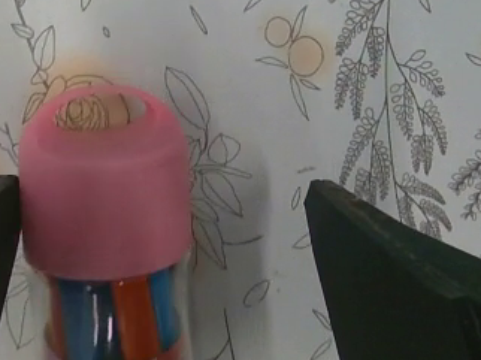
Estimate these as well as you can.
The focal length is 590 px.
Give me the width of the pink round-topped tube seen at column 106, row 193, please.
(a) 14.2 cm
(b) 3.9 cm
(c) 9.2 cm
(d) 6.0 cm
b
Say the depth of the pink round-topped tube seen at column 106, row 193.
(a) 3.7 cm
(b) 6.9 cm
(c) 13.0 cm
c
